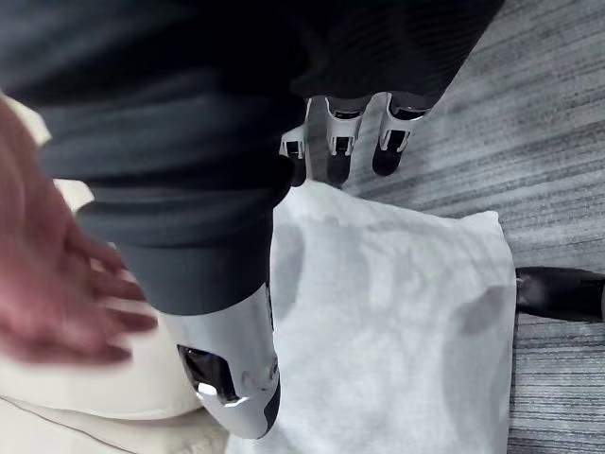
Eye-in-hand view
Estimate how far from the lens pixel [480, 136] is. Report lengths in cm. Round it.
Roughly 48cm from the viewpoint.
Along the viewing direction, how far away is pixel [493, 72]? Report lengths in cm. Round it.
It's about 49cm away.
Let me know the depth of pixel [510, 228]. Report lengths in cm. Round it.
Around 44cm.
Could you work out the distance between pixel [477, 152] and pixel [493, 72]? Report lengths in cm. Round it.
Looks like 15cm.
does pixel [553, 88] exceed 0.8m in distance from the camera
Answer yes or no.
No.
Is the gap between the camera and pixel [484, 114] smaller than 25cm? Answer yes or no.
No.
